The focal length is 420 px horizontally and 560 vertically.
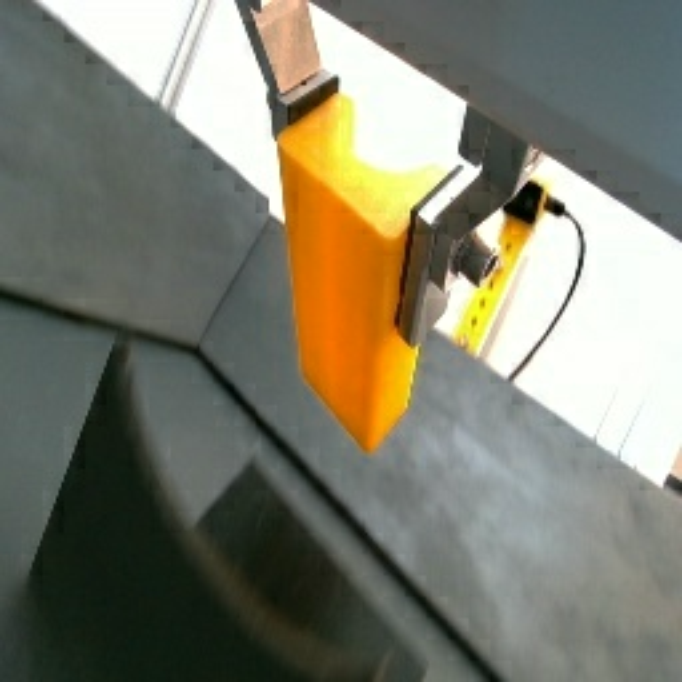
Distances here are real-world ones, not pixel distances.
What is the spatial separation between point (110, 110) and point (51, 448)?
0.29 meters

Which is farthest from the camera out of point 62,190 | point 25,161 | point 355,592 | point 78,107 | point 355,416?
point 78,107

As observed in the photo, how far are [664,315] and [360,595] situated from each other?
0.44 m

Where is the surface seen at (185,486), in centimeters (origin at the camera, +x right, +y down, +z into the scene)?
(-9.0, 6.5, 25.3)

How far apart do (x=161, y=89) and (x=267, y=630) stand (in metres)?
0.99

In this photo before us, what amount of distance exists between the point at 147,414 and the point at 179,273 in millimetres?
175

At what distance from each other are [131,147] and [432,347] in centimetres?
34.3

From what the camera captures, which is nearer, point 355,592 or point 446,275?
point 446,275

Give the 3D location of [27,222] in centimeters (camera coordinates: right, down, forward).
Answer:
(-23.4, -7.0, 31.7)

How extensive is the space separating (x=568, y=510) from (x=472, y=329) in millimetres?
203

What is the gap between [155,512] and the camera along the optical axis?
0.12m

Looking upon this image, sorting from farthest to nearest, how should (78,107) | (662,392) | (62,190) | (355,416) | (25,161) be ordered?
(662,392) → (78,107) → (62,190) → (25,161) → (355,416)

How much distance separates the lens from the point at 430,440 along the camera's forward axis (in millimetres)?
374

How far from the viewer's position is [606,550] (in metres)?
0.32

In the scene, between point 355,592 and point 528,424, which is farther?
point 528,424

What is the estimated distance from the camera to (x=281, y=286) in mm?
505

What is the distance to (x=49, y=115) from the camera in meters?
0.34

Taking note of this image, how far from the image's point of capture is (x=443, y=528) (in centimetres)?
32.6

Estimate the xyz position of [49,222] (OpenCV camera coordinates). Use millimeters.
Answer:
(-227, -73, 330)

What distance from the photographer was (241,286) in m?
0.51

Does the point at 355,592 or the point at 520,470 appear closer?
the point at 355,592

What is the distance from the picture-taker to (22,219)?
0.31 metres

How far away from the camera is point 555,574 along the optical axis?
306mm
